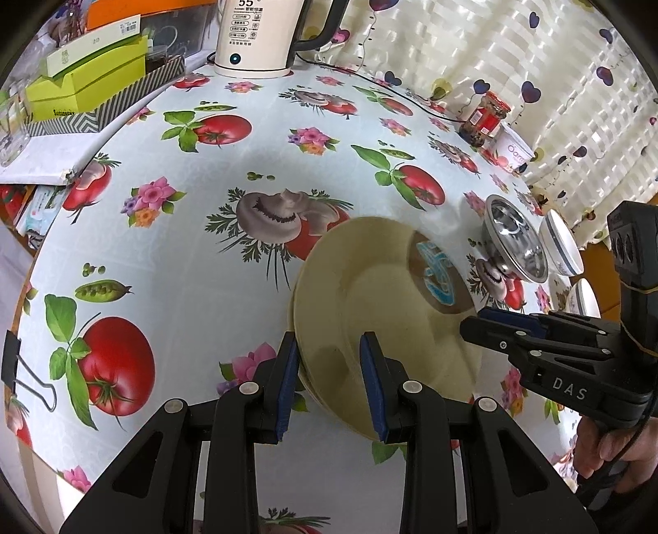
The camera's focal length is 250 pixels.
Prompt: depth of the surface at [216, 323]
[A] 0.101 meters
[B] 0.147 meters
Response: [B]

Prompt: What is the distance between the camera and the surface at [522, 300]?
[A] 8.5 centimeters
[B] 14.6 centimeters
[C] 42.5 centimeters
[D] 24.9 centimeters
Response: [D]

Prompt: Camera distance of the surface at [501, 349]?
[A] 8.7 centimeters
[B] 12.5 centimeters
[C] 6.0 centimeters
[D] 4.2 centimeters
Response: [B]

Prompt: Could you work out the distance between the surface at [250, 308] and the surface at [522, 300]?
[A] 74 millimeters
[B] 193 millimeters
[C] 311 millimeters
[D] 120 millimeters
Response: [C]

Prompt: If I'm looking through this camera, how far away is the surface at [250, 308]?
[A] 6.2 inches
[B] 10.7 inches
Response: [A]

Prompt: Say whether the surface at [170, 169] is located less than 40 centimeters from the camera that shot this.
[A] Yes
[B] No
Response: [A]

